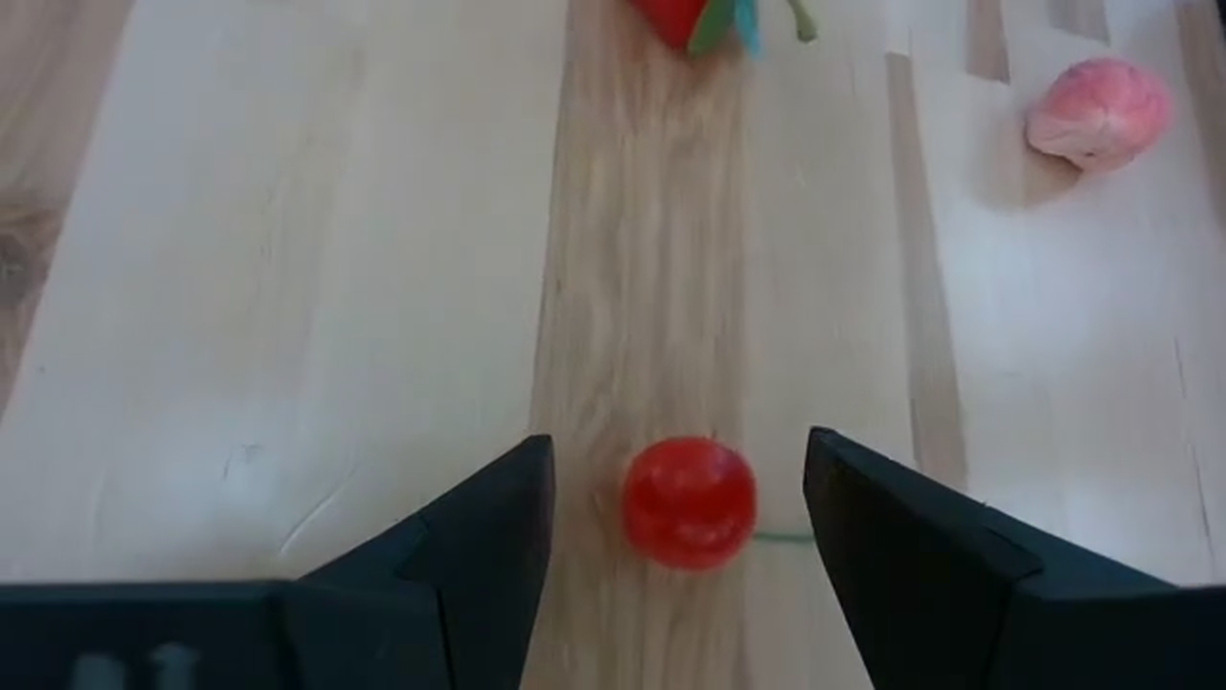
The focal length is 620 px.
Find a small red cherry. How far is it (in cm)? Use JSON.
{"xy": [688, 503], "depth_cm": 11.0}
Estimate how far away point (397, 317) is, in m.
0.123
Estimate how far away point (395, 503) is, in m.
0.115
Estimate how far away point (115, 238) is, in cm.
11.4
